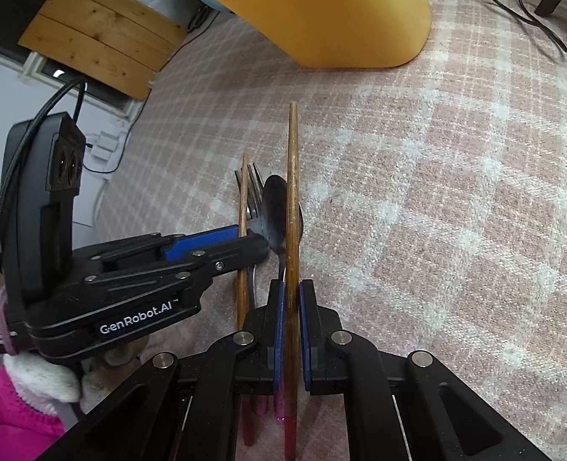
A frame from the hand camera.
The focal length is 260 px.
Query: Work out how far point 421,72 is from point 204,335. Use mm.
Result: 259
Query: Work out how far point 278,37 is from point 494,349. Use mm.
Result: 239
Query: Work out how far point 226,370 is from point 106,336. Use mm.
Result: 54
Query: Which of these two is further from the camera: point 226,370, point 204,335?
Result: point 204,335
